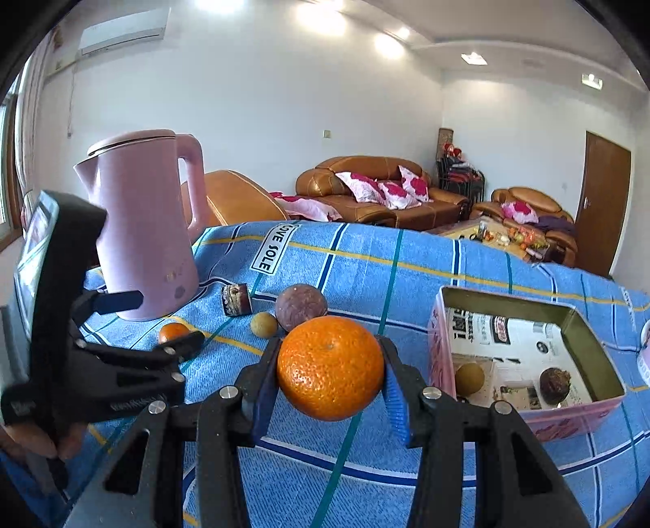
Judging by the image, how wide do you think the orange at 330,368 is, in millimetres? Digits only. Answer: 42
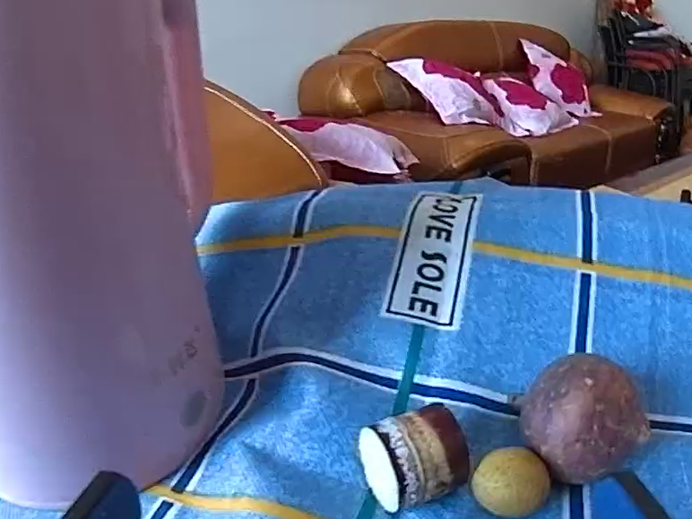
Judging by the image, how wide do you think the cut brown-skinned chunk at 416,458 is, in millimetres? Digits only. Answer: 39
